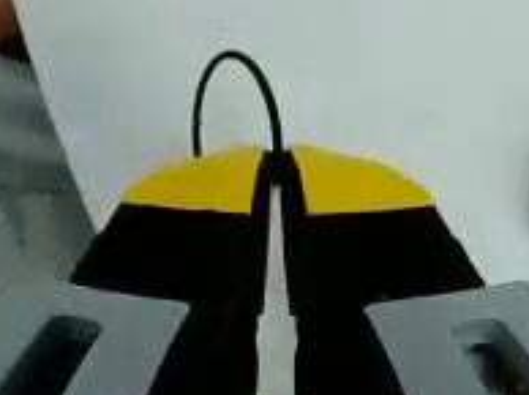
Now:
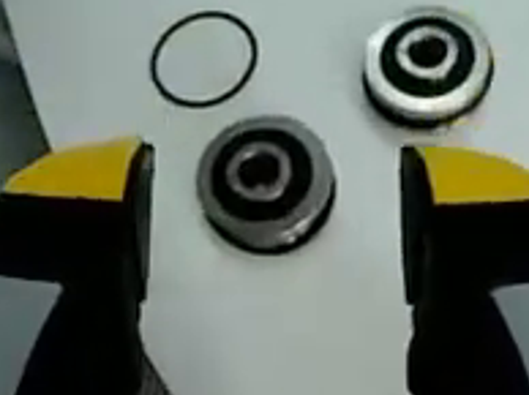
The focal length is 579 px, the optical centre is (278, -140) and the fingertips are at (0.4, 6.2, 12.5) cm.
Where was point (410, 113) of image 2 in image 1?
out of view
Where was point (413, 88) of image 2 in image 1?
out of view
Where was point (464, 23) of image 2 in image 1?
out of view
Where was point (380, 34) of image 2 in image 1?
out of view
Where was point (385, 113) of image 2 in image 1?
out of view
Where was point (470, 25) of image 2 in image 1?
out of view
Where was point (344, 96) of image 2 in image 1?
[517, 222]
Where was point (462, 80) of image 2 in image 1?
out of view
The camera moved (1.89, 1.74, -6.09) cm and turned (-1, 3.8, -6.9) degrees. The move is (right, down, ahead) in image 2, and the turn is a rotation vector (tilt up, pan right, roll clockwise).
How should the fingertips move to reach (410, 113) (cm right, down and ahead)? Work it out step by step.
Same point in image 1: out of view, so can't triangulate
Depth ≈ 16.3 cm
Right of the camera ≈ 4.1 cm
Down from the camera ≈ 7.8 cm
From the fingertips = (right, down, depth) − fingertips = (4.1, 7.8, 16.3) − (0.4, 6.2, 12.5) = (3.7, 1.6, 3.8) cm
Is that point where the fingertips would close? no
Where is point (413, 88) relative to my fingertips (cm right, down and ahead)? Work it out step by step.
Same point in image 1: out of view, so can't triangulate
Depth ≈ 16.8 cm
Right of the camera ≈ 4.2 cm
Down from the camera ≈ 7.1 cm
From the fingertips = (right, down, depth) − fingertips = (4.2, 7.1, 16.8) − (0.4, 6.2, 12.5) = (3.8, 0.9, 4.3) cm
Is that point where the fingertips would close? no
